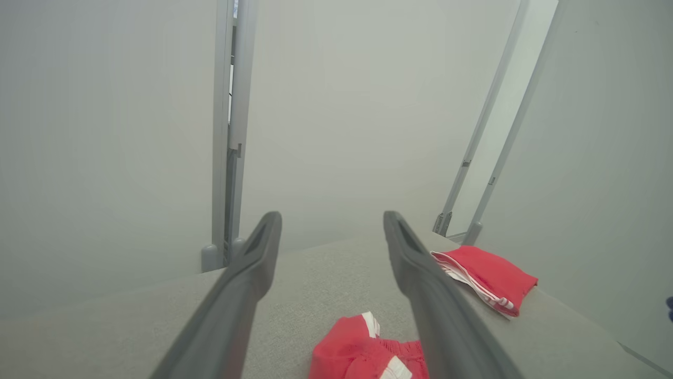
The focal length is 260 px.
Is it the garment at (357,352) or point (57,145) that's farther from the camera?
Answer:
Point (57,145)
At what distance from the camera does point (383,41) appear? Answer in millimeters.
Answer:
687 mm
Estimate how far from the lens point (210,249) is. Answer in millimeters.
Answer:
635 mm
